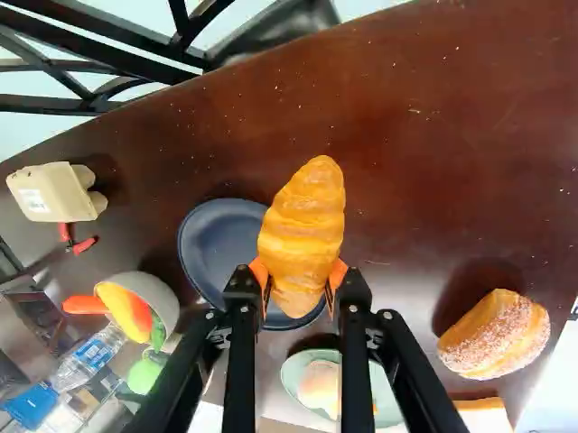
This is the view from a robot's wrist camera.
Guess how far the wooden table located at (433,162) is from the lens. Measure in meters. ~0.215 m.
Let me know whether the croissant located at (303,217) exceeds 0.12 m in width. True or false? False.
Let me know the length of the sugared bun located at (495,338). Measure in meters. ~0.123 m.
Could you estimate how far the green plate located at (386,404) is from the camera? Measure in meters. ~0.405 m.
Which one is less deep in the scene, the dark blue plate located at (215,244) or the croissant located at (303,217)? The croissant.
